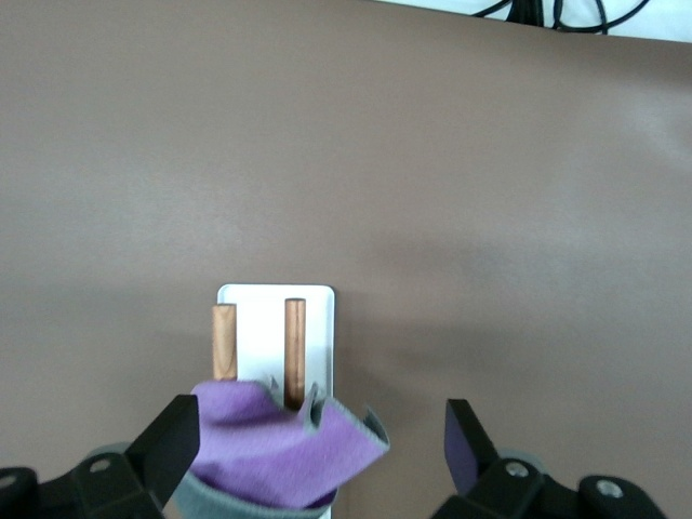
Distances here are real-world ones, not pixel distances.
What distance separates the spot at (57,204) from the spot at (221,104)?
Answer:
~17.5 cm
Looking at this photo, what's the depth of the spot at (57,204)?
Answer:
~37.9 cm
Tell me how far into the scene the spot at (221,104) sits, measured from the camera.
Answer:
~38.1 cm
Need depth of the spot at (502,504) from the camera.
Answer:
~9.1 cm
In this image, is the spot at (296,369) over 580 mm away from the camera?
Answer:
no
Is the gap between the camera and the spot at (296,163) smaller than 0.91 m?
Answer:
yes
